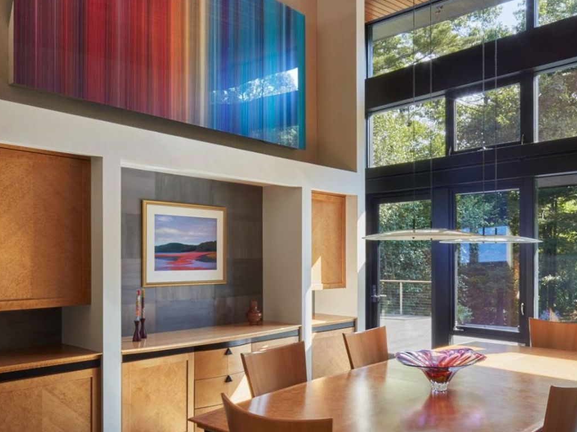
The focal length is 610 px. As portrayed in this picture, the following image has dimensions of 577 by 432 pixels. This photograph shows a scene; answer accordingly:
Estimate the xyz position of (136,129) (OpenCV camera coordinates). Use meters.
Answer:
(-1.06, -0.61, 4.27)

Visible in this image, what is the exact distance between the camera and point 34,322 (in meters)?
4.23

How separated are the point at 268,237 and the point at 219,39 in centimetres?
186

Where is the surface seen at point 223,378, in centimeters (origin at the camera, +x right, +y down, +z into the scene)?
(-49, 123, 472)

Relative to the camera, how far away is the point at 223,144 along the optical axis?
5.47m

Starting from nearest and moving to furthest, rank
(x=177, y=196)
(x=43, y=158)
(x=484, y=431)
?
(x=484, y=431), (x=43, y=158), (x=177, y=196)

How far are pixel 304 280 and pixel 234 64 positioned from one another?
204cm

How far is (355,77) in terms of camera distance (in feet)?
20.0

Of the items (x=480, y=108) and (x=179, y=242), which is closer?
(x=179, y=242)

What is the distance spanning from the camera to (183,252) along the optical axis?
507 cm

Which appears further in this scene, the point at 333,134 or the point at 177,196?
the point at 333,134

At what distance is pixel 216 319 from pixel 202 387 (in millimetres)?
875

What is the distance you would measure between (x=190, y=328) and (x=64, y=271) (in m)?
1.43

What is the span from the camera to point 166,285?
4940 mm

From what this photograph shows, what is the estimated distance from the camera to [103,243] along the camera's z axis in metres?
4.02

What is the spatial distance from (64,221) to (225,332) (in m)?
1.62

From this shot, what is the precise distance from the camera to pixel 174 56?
4835 mm

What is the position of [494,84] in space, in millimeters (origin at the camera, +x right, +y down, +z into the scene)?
(2130, -1367, 6104)

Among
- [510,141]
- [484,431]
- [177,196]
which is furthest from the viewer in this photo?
[510,141]

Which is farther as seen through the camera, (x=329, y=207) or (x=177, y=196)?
(x=329, y=207)

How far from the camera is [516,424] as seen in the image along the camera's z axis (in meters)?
2.68

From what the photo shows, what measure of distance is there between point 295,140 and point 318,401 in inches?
132

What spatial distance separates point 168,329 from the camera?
4987 millimetres
